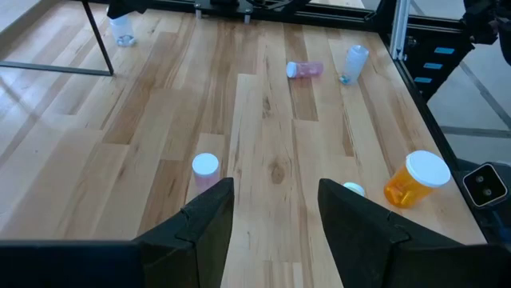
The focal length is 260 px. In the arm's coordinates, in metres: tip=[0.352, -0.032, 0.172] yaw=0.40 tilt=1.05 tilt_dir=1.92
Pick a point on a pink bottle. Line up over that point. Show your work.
Pink bottle: at (205, 167)
Spot straight below the gripper: (251, 287)
Gap right in the image ≈ -0.052 m
Gap up in the image ≈ 0.094 m
Image right, in the arm's axes = (cos(yaw), sin(yaw)) = (cos(0.40), sin(0.40)) = (0.921, 0.389)
Image up, in the arm's axes = (-sin(yaw), cos(yaw)) = (-0.389, 0.921)
Move = gap right × image right + gap up × image up = -0.052 × (0.921, 0.389) + 0.094 × (-0.389, 0.921) = (-0.084, 0.066) m
Target = tip + move = (0.352, -0.032) + (-0.084, 0.066) = (0.268, 0.034) m
Distance to move = √((-0.084)² + 0.066²) = 0.107 m
Lined up already (within 0.02 m)? 0.107 ≥ 0.02, so no
